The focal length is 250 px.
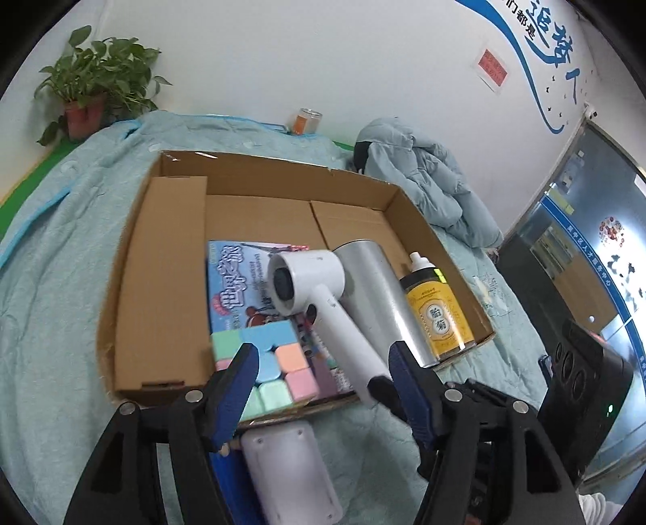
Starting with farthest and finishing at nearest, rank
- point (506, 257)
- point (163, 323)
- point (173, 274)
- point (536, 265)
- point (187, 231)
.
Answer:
point (506, 257) → point (536, 265) → point (187, 231) → point (173, 274) → point (163, 323)

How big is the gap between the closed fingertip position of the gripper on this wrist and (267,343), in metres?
0.042

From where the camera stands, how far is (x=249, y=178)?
0.362 metres

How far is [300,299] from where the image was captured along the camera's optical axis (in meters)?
0.210

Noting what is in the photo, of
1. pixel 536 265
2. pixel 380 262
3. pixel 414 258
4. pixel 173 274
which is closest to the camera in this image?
pixel 173 274

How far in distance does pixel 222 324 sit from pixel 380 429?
19.4cm

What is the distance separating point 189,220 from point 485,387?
31.1 cm

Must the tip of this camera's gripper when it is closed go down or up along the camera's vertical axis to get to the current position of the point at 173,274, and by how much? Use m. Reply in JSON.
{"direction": "up", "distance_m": 0.039}

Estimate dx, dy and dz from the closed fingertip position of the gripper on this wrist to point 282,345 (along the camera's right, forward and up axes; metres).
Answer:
(-0.026, 0.025, -0.008)

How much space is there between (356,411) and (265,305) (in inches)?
5.70

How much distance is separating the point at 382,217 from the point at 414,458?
431 millimetres

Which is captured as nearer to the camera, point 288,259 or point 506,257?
point 288,259

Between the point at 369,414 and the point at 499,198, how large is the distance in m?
1.980

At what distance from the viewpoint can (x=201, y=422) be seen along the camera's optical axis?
6.4cm

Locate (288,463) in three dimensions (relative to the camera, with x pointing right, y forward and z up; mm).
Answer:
(-28, 161, -150)

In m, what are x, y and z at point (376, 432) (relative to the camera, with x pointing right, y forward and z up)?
(0.057, 0.224, -0.162)

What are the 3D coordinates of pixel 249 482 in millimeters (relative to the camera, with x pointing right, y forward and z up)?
(-62, 149, -169)

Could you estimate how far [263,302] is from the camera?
23.7 cm

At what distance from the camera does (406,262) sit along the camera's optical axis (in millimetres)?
428

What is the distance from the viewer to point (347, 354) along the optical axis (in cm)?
18.0

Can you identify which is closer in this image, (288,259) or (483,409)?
(483,409)

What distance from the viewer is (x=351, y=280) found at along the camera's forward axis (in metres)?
0.258

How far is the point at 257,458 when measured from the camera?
15.5 cm

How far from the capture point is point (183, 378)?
139 mm

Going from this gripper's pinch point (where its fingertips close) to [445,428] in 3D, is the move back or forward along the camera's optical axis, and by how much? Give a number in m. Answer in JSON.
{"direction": "back", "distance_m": 0.070}

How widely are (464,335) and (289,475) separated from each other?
227 millimetres

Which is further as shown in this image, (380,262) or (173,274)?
(380,262)
